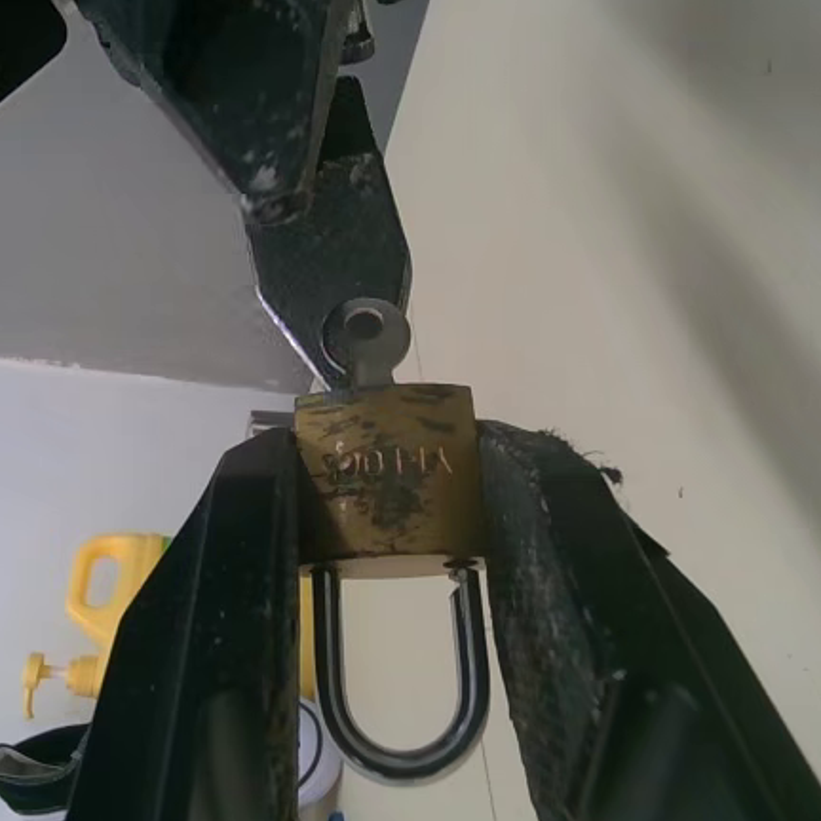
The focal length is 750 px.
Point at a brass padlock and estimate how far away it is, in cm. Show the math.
Location: (388, 451)
Endpoints: (313, 484), (480, 476)
Apparent size = sqrt((480 - 313)**2 + (484 - 476)**2) = 167 px
True size ~ 2.0 cm
Distance = focal length * true size / apparent size = 750 * 2.0 / 167 = 9.0 cm
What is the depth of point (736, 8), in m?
0.202
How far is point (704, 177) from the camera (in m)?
0.209
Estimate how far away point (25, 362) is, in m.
0.852
